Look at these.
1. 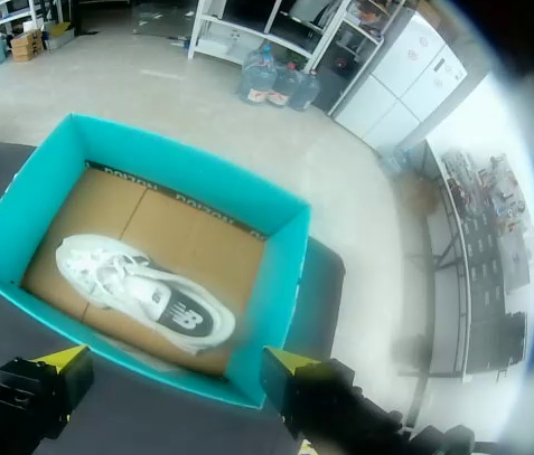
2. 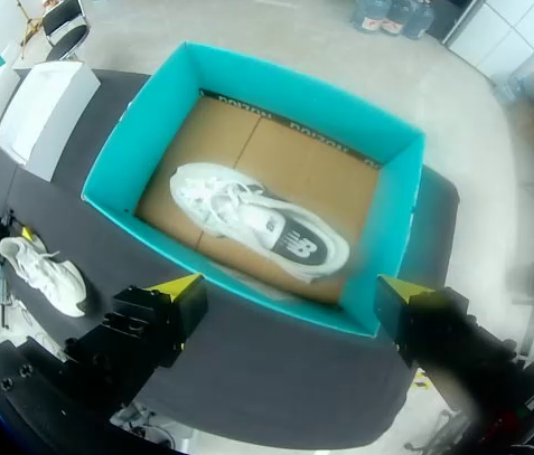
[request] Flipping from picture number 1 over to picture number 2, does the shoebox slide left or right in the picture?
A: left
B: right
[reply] B
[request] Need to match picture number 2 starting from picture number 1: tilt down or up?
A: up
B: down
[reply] B
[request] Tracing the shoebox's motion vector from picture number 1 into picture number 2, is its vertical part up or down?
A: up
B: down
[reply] A
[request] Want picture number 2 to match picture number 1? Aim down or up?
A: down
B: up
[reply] B
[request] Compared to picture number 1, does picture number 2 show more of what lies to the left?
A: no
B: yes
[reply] B
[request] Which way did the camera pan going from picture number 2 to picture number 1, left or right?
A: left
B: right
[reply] B
